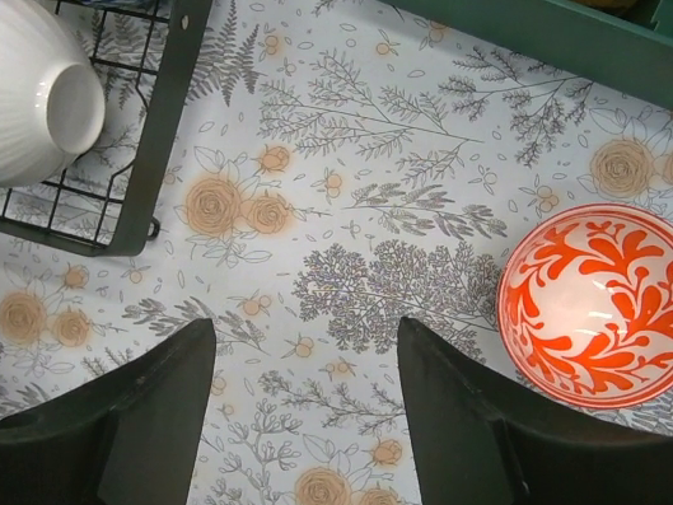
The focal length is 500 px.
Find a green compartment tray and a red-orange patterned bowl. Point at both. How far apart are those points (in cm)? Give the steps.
Green compartment tray: pixel (655, 55), depth: about 26.1 cm
Red-orange patterned bowl: pixel (604, 290), depth: about 31.4 cm
Gap across the image: about 12.7 cm
Depth gap = 31.4 - 26.1 = 5.3 cm
Total distance = sqrt(gap across the image^2 + depth gap^2) = sqrt(12.7^2 + 5.3^2) = 13.8 cm
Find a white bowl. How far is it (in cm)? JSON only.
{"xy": [5, 101], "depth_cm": 26.1}
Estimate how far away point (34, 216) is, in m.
0.374
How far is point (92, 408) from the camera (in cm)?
8.0
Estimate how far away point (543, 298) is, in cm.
32.0
